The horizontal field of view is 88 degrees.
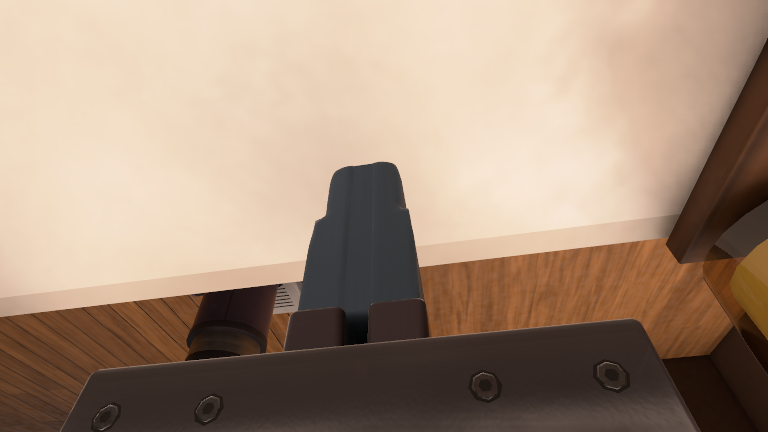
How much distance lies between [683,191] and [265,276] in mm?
455

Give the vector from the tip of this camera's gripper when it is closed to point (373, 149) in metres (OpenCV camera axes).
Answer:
(-0.006, -0.057, 0.223)

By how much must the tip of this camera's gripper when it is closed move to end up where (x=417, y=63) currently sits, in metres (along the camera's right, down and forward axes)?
(0.028, -0.113, 0.170)

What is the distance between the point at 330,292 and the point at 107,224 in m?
0.422

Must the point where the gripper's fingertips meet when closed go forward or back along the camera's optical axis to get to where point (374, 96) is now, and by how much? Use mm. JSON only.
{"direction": "forward", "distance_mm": 188}

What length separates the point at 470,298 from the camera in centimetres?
217.5

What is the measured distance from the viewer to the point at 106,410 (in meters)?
0.066

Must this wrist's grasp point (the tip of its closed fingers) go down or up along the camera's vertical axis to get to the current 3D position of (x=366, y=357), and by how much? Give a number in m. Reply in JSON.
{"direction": "down", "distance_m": 0.025}

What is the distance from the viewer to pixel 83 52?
0.950 feet

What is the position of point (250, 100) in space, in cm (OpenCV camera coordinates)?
(-10.6, -9.2, 31.9)

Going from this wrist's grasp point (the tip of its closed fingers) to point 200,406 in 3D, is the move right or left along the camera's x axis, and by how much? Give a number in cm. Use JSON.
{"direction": "left", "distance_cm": 2.6}

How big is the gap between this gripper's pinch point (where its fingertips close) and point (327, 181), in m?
0.253

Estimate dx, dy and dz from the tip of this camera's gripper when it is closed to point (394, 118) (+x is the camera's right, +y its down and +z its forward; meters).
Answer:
(0.012, -0.079, 0.202)

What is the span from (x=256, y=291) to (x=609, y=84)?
2.563 feet

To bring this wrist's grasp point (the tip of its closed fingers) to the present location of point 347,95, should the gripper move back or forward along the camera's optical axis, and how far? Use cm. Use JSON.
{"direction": "forward", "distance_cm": 18.7}

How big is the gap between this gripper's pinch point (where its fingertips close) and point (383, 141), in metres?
0.226

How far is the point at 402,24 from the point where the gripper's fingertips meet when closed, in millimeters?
202

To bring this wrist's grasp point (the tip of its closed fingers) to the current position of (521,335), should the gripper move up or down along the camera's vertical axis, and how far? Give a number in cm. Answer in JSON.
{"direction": "down", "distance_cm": 2.1}

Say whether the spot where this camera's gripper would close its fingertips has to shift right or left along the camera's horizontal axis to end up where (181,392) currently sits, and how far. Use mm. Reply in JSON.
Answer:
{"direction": "left", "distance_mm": 31}

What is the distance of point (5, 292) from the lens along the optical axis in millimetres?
482
